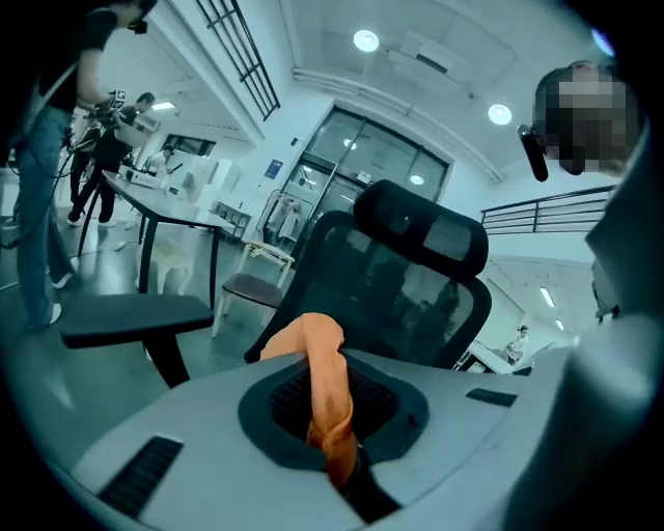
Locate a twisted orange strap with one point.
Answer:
[329,400]

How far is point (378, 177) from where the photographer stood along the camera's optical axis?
11.151 feet

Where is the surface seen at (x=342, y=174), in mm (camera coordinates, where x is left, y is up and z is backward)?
(-254, 2131, -3341)

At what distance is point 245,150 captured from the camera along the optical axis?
3.009 meters

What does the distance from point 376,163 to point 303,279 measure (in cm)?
406.4

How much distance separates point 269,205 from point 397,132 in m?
3.751

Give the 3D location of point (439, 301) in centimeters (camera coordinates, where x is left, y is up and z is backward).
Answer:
(-27.2, -8.8, -34.9)

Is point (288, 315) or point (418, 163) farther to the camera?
point (418, 163)

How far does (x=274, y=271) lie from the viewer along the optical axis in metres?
2.964

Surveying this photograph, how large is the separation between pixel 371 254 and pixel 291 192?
3.640m

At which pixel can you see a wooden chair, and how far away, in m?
(249, 289), 0.986 m

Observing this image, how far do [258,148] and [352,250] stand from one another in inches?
163.96

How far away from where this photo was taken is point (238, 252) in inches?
109.65

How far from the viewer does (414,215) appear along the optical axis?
369mm

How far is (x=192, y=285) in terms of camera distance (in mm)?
1230

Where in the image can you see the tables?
[166,201]

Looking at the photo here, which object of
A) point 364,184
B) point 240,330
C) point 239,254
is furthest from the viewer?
point 364,184

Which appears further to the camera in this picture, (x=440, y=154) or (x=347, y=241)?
(x=440, y=154)

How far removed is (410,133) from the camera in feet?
9.751

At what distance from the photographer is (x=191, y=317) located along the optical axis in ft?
0.729
